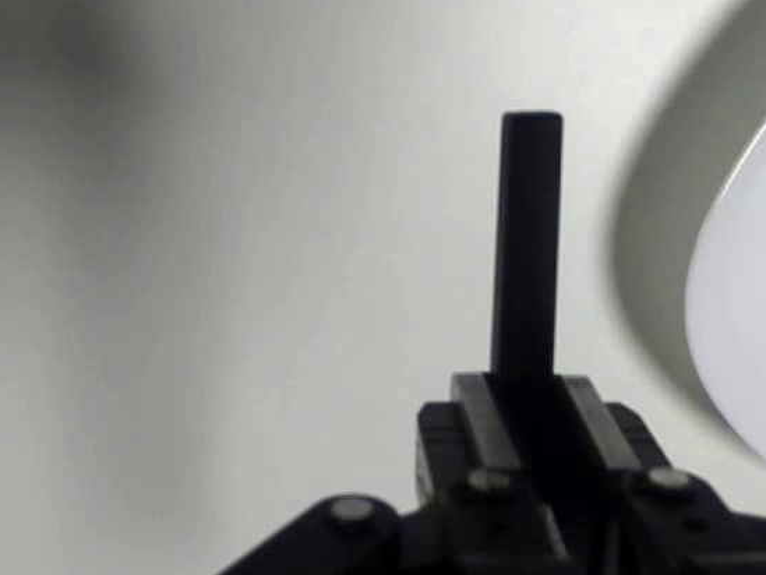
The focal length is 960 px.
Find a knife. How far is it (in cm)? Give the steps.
Pixel: (526, 242)
Edges: (520, 385), (533, 111)
Span in the image = √((533 − 520)² + (385 − 111)²) = 274 px
Real span ≈ 4.7 cm
Distance = focal length × real span / span in the image = 960 × 4.7 / 274 = 16.5 cm
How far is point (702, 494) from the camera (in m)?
0.125
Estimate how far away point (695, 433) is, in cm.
36.9
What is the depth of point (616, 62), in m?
0.308
